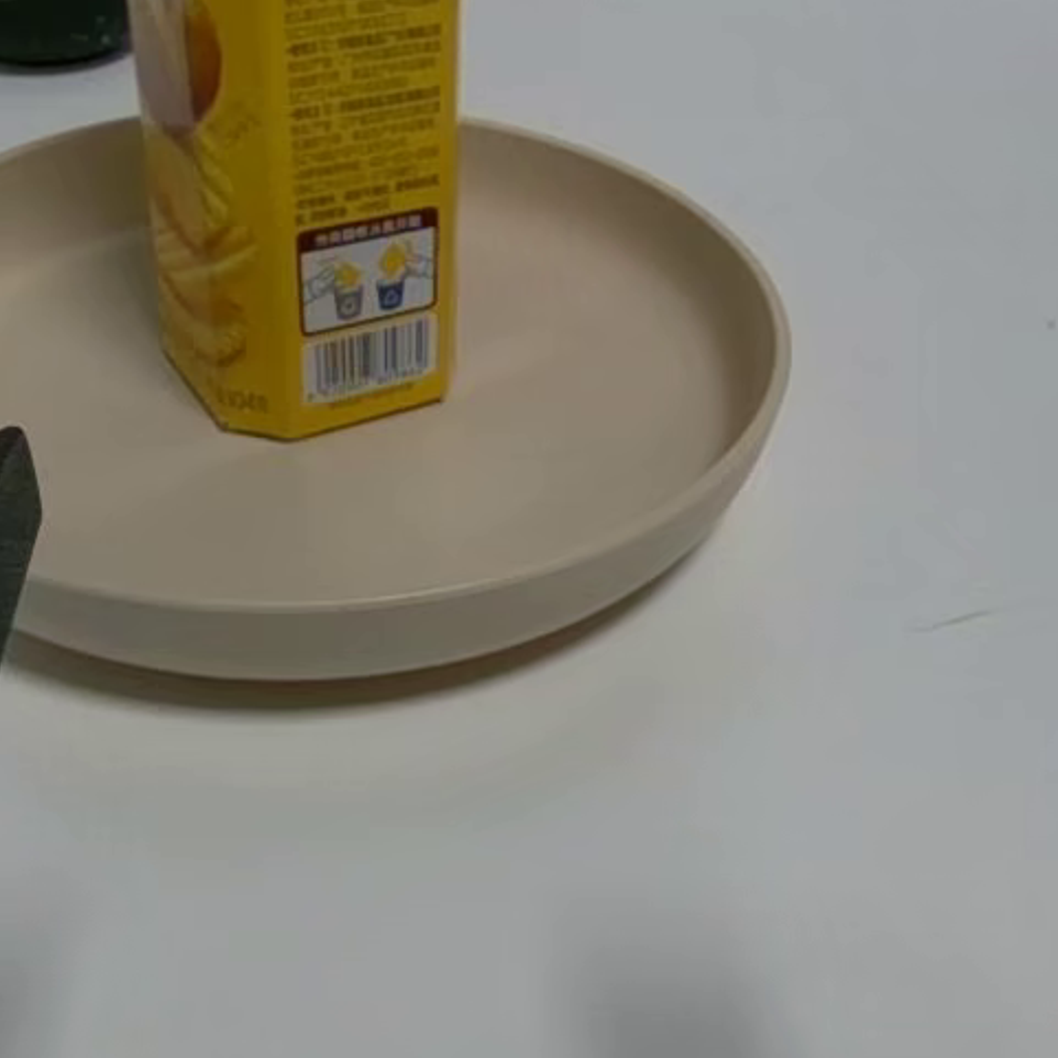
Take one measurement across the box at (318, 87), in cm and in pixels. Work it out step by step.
True span ~ 6.4 cm
Endpoints: (139, 87), (456, 87)
Span in the image = 456 - 139 = 317 px
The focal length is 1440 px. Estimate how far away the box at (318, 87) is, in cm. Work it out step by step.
Depth = focal length * true span / span in the image = 1440 * 6.4 / 317 = 29.1 cm
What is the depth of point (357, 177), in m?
0.295
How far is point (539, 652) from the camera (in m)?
0.286
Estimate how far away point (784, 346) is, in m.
0.311
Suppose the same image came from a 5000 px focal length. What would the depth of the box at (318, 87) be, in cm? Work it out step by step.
Depth = focal length * true span / span in the image = 5000 * 6.4 / 317 = 100.9 cm
